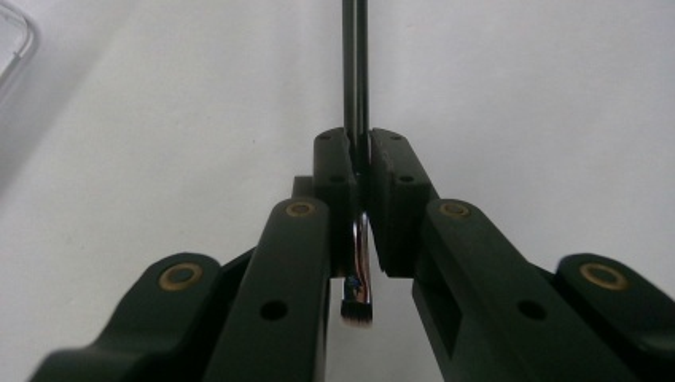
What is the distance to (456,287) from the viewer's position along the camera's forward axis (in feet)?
0.21

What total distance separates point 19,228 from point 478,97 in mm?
175

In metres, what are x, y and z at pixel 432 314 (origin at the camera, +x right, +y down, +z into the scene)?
(0.021, 0.028, 0.078)

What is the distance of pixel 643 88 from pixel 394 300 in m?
0.13

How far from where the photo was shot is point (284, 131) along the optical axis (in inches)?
5.04

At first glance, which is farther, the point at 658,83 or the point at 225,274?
the point at 658,83

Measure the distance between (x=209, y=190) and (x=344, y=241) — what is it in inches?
2.51

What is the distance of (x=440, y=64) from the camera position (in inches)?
5.12

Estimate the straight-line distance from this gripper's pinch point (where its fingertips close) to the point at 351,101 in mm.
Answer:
24

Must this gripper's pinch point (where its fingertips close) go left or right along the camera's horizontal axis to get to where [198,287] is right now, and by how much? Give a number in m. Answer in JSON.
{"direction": "left", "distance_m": 0.029}

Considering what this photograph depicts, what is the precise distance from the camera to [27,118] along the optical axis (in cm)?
12.3

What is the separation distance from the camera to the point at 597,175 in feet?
0.44

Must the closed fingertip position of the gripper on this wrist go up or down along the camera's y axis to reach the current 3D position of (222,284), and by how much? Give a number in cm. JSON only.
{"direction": "down", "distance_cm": 2.2}

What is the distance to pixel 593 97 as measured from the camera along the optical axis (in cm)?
13.4

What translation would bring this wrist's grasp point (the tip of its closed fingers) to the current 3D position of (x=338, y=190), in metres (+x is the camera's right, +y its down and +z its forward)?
(-0.005, 0.004, -0.022)

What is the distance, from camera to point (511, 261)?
0.06 metres

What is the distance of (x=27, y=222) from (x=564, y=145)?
20.2 centimetres

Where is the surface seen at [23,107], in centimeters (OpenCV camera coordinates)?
(-11.2, -3.0, 12.3)

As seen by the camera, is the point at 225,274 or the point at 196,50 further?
the point at 196,50

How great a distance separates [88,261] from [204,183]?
0.05 m

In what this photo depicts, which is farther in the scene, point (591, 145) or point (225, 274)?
point (591, 145)

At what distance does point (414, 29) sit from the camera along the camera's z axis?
0.13m

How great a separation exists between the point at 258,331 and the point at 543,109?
133mm

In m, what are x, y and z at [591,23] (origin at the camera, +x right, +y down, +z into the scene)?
(0.098, -0.065, 0.133)

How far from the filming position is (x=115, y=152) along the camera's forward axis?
12.5 centimetres
